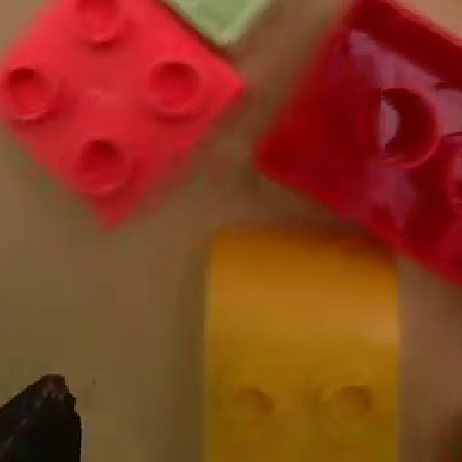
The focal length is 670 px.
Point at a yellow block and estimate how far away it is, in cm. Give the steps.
Location: (301, 318)
Opposite edges: (206, 401), (396, 403)
Size in pixels = √((396 − 206)² + (403 − 401)²) = 190 px
Actual size ≈ 3.1 cm
Distance = focal length × actual size ÷ size in pixels = 670 × 3.1 ÷ 190 = 10.9 cm
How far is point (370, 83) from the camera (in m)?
0.103
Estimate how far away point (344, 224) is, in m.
0.125
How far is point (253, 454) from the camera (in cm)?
10.9
